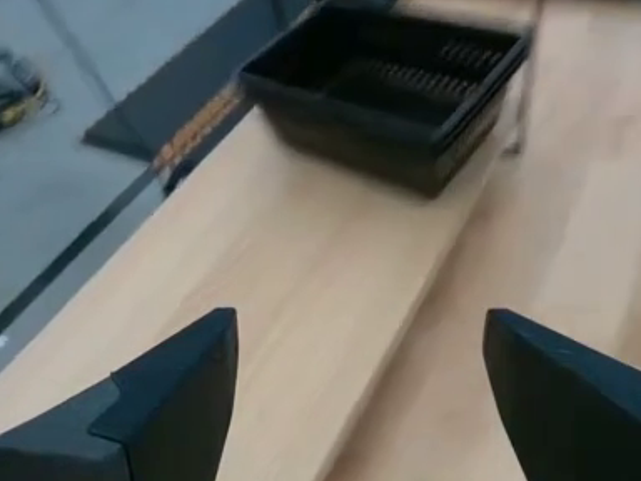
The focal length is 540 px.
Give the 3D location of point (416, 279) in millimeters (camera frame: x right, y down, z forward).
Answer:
(53, 22, 300)

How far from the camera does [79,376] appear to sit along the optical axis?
0.296 meters

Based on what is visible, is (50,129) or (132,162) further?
(50,129)

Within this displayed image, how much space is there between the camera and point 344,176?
0.367 meters

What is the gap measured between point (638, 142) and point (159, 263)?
353 mm

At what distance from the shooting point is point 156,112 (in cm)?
236.5

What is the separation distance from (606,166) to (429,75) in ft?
0.469

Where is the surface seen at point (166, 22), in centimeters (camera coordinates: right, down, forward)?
(-85.2, -120.1, 296.7)

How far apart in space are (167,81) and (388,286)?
2.479 meters

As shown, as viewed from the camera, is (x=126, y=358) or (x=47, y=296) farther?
(x=47, y=296)

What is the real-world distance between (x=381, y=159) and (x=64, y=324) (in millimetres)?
217

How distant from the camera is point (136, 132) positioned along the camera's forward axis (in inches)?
90.12

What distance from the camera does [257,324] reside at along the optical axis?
0.299 meters

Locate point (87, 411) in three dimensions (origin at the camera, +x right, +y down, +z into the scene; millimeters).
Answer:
(-28, 21, 65)

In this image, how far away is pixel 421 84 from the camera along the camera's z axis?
394 mm

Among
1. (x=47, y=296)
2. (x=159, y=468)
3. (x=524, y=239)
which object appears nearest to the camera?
(x=159, y=468)

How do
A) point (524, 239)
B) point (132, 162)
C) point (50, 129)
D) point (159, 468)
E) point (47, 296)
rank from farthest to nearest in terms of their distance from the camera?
point (50, 129) → point (132, 162) → point (47, 296) → point (524, 239) → point (159, 468)

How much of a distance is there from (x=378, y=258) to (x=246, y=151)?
5.87 inches

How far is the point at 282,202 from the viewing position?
361 millimetres

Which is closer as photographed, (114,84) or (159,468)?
(159,468)

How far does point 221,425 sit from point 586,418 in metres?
0.057

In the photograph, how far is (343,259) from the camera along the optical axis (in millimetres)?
320

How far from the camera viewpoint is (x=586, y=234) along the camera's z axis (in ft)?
1.165
